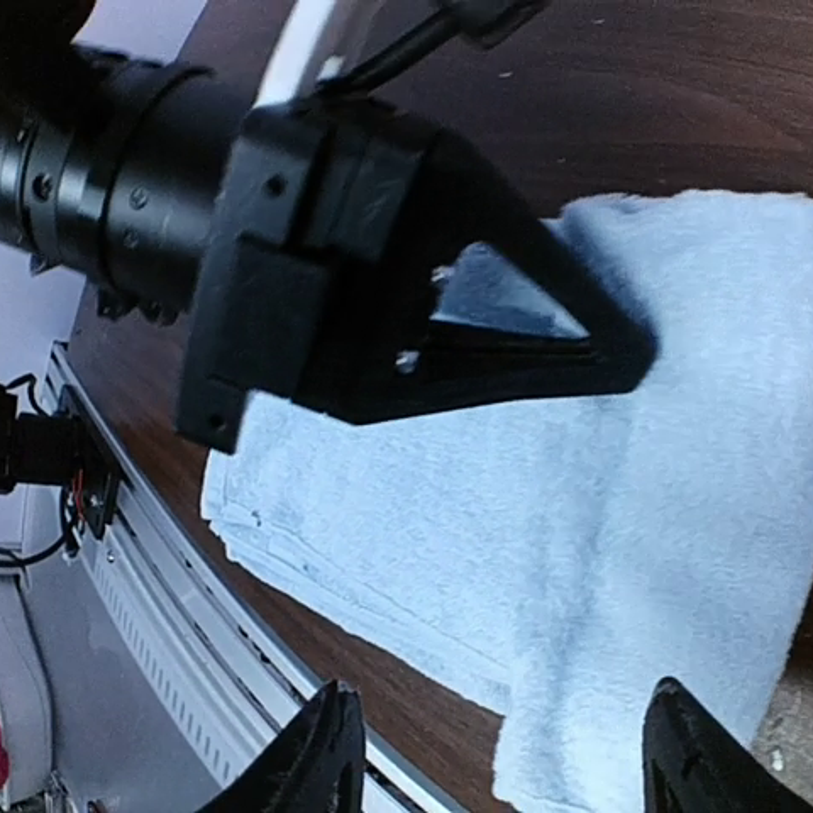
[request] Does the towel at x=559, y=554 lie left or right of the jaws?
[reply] Right
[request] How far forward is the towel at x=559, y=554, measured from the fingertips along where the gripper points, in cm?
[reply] 6.9 centimetres
